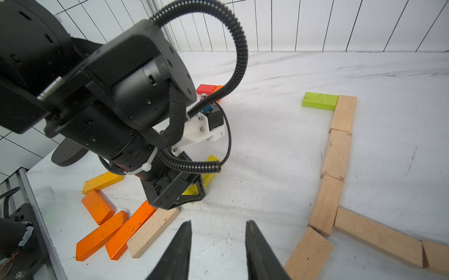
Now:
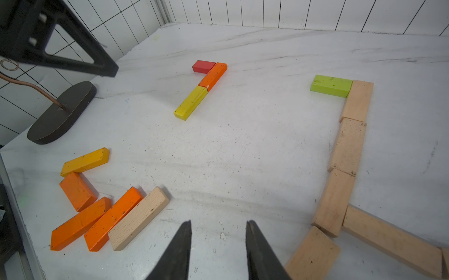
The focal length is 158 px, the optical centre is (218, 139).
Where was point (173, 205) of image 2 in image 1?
[183, 215]
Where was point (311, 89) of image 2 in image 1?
[303, 105]
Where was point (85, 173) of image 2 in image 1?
[103, 190]
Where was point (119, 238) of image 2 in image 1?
[137, 246]
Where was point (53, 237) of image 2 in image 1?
[77, 249]
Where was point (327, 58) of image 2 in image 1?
[316, 76]
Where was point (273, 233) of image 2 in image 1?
[273, 235]
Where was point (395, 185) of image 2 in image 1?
[380, 187]
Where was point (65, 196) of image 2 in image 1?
[86, 212]
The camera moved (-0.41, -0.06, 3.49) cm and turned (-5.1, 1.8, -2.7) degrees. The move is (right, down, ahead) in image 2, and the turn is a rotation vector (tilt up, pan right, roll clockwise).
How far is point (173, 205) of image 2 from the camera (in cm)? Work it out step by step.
Same point in image 1: (183, 215)
Lens distortion: small, but non-square pixels can throw off triangulation
Depth by eye: about 24.2 cm
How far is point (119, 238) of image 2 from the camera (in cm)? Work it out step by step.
Same point in image 1: (137, 246)
Lens distortion: small, but non-square pixels can throw off triangulation
Depth by eye: about 21.9 cm
